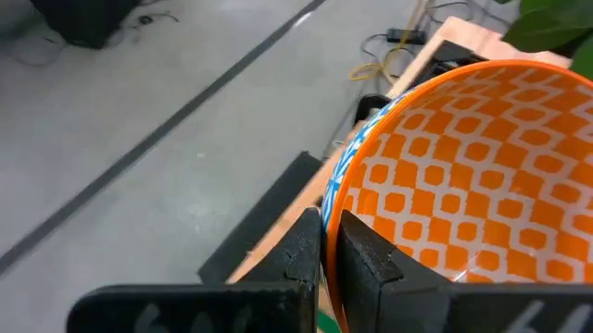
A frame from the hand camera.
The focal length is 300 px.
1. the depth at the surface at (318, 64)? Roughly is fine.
approx. 1.6 meters
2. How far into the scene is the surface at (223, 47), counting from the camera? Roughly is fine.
approx. 1.6 meters
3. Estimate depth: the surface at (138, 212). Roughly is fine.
approx. 1.2 meters
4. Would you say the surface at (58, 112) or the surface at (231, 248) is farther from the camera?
the surface at (58, 112)
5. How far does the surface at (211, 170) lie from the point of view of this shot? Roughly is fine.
approx. 1.3 meters
